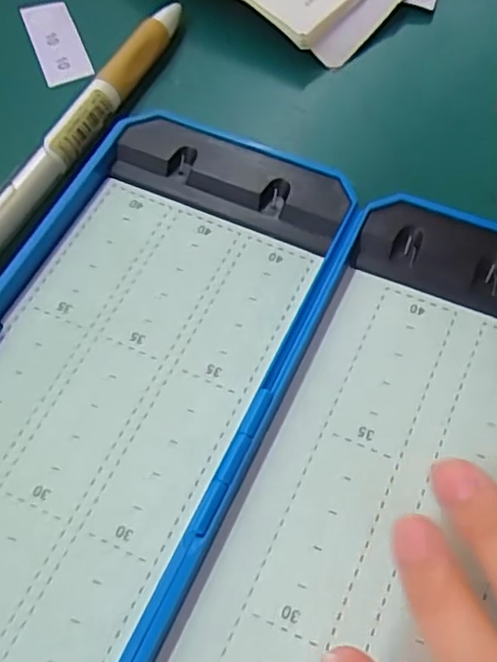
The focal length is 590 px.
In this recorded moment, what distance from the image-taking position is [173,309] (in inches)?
7.24

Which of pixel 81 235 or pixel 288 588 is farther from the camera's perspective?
pixel 81 235

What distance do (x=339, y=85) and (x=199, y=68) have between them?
0.058m

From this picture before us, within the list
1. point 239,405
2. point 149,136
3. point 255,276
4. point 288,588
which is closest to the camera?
point 288,588

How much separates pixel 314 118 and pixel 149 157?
3.21 inches

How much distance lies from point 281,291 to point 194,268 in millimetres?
29

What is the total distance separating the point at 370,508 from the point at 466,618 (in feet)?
0.143

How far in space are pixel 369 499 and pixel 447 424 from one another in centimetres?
3.1

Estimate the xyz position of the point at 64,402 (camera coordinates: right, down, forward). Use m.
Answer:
(-0.052, 0.021, 0.171)

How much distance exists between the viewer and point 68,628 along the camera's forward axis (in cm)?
14.1

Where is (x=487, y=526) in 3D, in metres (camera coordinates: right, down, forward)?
(0.052, 0.043, 0.123)

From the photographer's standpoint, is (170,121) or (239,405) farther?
(170,121)

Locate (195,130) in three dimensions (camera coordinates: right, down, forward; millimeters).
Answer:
(-18, -69, 212)

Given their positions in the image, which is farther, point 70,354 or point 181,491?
point 70,354

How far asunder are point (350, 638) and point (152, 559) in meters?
0.053

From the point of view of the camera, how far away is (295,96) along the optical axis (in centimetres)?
25.0

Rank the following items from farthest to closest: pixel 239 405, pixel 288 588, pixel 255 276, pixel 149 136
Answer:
pixel 149 136 → pixel 255 276 → pixel 239 405 → pixel 288 588

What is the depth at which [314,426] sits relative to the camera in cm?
16.3

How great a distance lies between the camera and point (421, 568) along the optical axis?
120 millimetres

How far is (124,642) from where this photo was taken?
0.139 m

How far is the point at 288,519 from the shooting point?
151 mm

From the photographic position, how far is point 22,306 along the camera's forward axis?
0.612ft

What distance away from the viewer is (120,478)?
0.159 metres
